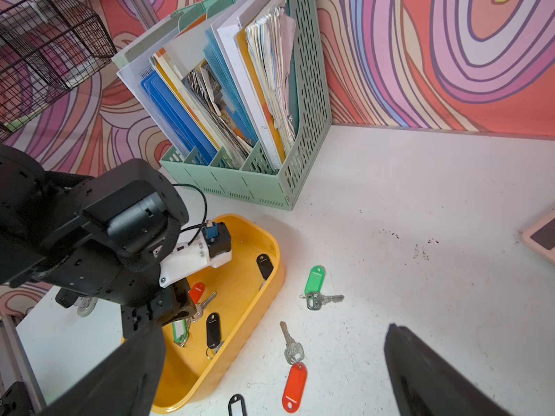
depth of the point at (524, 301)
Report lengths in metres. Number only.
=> 0.269
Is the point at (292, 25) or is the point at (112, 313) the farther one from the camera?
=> point at (112, 313)
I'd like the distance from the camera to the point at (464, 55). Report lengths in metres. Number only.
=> 0.377
